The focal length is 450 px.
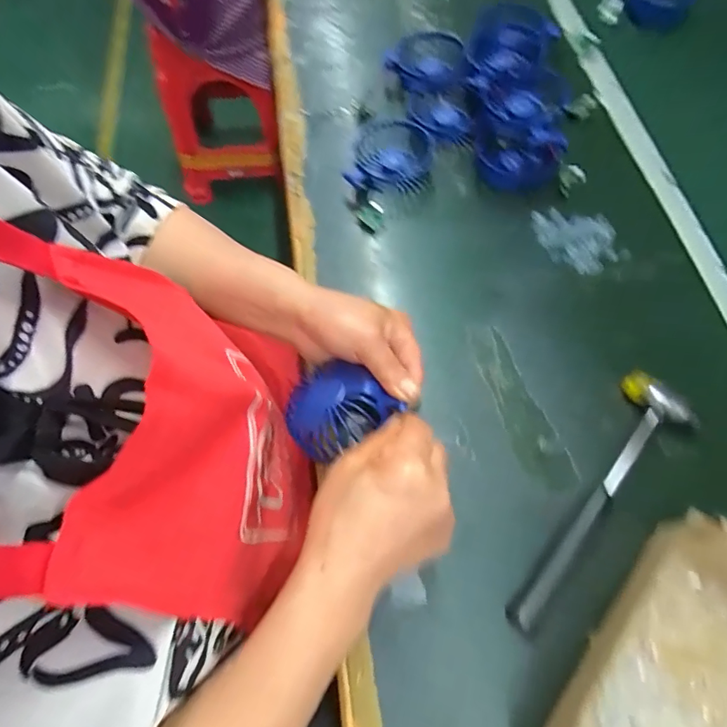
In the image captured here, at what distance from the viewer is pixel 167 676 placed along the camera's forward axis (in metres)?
0.228

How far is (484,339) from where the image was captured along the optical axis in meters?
0.433

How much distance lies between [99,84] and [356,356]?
1.704 m

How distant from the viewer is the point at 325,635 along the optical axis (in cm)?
25.6

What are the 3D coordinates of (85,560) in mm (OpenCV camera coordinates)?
(-123, 87, 198)

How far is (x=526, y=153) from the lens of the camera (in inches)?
19.14

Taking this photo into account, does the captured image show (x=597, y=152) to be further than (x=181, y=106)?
No

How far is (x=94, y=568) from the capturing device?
0.657 ft

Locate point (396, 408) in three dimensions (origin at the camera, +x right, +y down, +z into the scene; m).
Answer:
(0.025, 0.034, 0.340)

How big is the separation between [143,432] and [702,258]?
1.805 feet

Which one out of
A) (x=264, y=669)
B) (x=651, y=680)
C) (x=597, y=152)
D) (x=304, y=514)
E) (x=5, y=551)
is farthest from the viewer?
(x=597, y=152)

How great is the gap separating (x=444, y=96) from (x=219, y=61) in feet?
2.258

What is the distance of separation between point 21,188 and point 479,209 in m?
0.397

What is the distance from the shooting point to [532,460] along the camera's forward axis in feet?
1.264

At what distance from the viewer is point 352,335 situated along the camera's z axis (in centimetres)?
33.4

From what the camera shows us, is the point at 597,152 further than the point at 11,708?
Yes

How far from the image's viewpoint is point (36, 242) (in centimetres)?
22.3

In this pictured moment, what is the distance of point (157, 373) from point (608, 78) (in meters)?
0.645

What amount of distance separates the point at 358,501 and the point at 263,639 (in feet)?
0.313

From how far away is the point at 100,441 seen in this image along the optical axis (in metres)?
0.246

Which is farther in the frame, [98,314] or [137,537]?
[98,314]

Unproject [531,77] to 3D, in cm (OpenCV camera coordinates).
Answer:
(18.1, -30.8, 48.2)

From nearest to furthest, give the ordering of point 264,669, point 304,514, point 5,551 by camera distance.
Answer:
1. point 5,551
2. point 264,669
3. point 304,514
